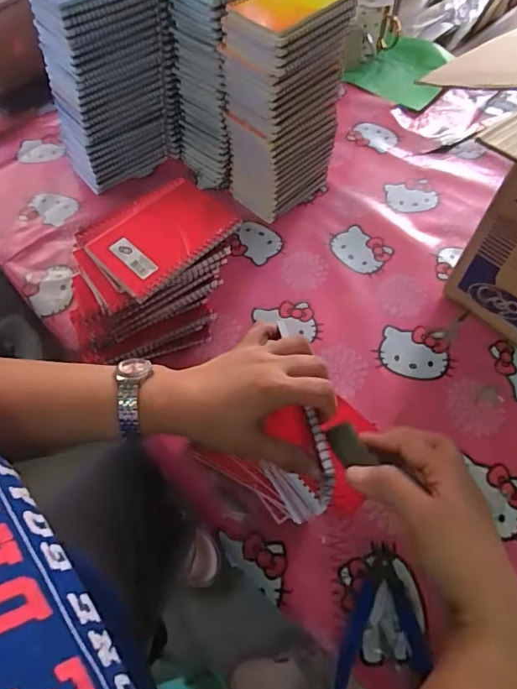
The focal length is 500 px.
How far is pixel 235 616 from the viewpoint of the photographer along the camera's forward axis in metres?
1.099

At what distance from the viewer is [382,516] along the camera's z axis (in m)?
0.534

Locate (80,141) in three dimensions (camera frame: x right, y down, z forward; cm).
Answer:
(-25.4, -29.3, 66.4)

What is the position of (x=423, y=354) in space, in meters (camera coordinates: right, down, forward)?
(0.196, 0.003, 0.632)

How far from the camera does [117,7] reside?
539 mm

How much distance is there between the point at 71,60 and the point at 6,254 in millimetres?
285

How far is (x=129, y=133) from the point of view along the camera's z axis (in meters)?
0.699

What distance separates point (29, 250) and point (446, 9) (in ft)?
3.770

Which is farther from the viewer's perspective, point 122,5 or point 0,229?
point 0,229

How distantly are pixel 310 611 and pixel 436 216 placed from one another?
54.0cm

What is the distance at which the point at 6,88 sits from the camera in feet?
2.696

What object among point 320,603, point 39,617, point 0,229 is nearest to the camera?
point 39,617

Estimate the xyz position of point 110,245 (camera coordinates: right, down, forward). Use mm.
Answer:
(-142, -98, 460)

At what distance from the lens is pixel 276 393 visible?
377mm

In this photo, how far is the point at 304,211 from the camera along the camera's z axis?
741 millimetres

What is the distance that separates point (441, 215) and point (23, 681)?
71.7 centimetres

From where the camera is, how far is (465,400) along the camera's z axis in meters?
0.600

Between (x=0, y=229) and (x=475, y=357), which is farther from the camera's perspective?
(x=0, y=229)

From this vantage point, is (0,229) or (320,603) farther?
(0,229)

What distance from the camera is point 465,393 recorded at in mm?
604

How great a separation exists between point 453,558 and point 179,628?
92.7 cm

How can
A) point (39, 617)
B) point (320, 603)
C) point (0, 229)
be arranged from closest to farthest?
point (39, 617) < point (320, 603) < point (0, 229)

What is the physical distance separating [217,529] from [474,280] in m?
0.402
